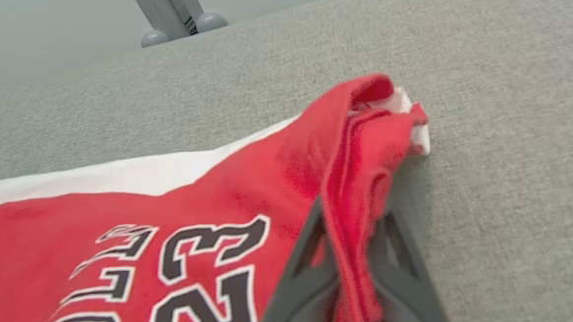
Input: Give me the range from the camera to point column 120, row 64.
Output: 35.3 centimeters
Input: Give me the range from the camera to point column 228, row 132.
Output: 23.5 centimeters
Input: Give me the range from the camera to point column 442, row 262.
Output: 15.0 centimeters
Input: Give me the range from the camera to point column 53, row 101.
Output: 32.8 centimeters
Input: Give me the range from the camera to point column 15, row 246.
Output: 20.5 centimeters
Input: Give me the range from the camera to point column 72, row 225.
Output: 20.1 centimeters
